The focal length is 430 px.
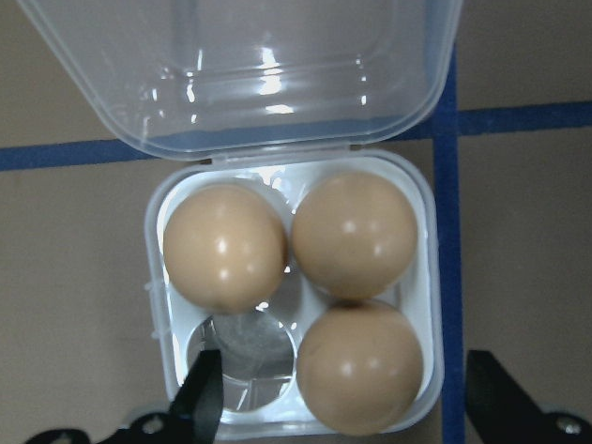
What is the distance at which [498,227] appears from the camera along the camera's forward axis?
0.601 ft

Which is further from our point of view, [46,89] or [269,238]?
[46,89]

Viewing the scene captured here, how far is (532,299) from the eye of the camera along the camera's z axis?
186 millimetres

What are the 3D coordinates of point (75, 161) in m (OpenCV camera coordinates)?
(-0.097, -0.027, 0.193)

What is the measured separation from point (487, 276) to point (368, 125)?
8.3 centimetres

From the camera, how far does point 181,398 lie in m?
0.12

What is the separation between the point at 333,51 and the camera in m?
0.18

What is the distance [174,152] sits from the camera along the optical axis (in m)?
0.19

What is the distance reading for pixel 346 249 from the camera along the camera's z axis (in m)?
0.13

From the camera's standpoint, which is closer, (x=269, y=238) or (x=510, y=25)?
(x=269, y=238)

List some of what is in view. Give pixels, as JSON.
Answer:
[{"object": "clear hinged lid", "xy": [241, 74]}]

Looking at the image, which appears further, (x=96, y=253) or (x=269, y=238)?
(x=96, y=253)

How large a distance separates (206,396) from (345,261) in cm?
5.6

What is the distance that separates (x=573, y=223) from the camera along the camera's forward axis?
0.18 m

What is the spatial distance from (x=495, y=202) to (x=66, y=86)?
19.1 cm

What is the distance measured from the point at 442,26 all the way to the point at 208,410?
0.17m

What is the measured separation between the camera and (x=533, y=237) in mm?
183

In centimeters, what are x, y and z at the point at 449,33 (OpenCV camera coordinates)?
(6.2, -7.7, 17.6)
